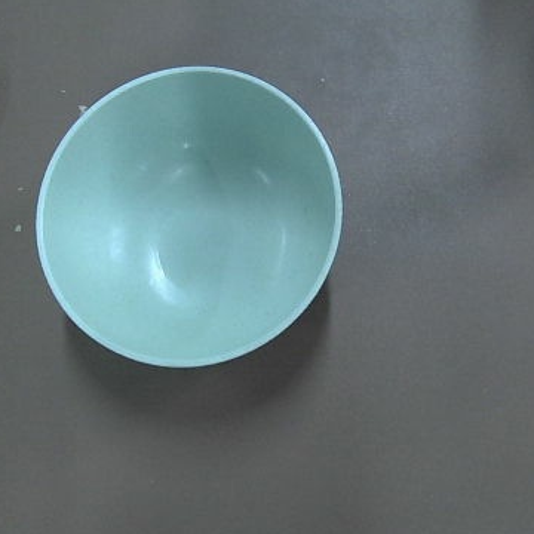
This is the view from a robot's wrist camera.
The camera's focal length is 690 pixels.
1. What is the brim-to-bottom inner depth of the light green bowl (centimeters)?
5.1
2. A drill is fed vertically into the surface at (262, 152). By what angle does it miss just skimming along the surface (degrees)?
27
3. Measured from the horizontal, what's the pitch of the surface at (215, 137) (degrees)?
59
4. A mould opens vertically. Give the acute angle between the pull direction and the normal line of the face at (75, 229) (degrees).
62
